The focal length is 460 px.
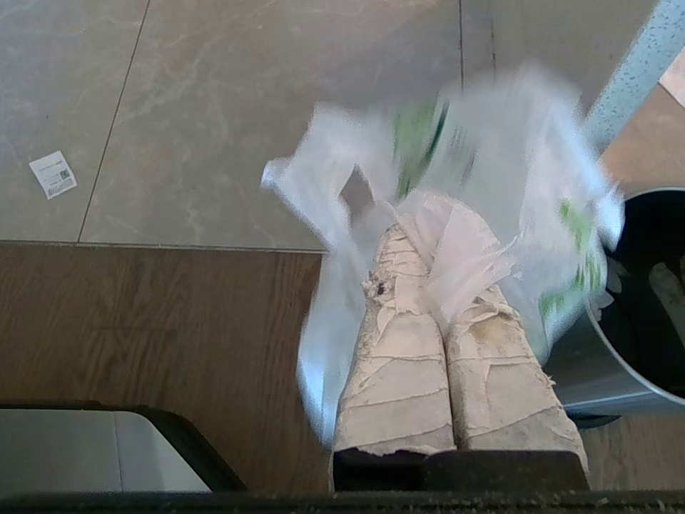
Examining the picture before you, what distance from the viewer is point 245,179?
792 millimetres

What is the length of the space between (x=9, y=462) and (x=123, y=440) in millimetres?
91

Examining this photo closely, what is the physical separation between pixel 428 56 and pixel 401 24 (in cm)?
9.4

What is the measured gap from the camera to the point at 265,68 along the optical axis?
0.875 metres

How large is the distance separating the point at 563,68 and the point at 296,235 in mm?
446

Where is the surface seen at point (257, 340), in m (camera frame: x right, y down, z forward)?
(-0.123, 0.124, 0.694)

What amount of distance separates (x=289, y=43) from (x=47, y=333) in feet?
2.096

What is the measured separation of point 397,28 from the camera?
0.884 meters

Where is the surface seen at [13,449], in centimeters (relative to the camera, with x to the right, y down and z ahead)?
(-28.0, 16.6, 42.5)

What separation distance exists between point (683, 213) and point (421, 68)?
0.559m

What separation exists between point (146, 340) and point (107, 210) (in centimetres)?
23.5

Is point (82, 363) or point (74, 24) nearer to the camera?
point (82, 363)

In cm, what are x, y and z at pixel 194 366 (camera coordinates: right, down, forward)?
(-21.1, 15.9, 69.0)

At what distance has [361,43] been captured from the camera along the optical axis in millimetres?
878

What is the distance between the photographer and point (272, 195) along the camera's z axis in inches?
30.55

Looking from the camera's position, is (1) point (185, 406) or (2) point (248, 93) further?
(2) point (248, 93)

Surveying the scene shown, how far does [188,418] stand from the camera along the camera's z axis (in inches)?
26.26

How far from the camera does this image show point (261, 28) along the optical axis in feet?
2.989

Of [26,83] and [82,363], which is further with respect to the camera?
[26,83]

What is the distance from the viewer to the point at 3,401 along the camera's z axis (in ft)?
2.290

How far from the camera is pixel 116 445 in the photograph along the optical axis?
426 mm
